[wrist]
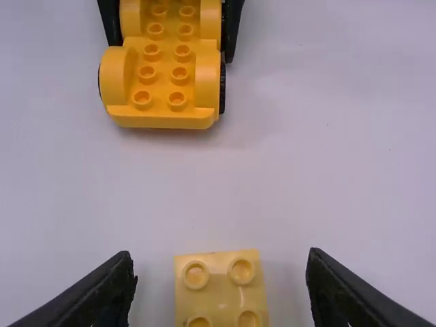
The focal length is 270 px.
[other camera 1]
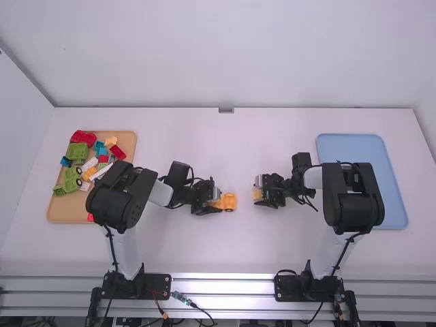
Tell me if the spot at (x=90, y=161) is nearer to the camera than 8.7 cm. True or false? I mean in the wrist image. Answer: False.
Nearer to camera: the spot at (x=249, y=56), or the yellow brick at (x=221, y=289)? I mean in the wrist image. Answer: The yellow brick at (x=221, y=289).
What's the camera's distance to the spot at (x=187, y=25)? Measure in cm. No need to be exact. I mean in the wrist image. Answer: 15 cm.
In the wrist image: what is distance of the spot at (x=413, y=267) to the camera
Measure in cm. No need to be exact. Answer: 12 cm.
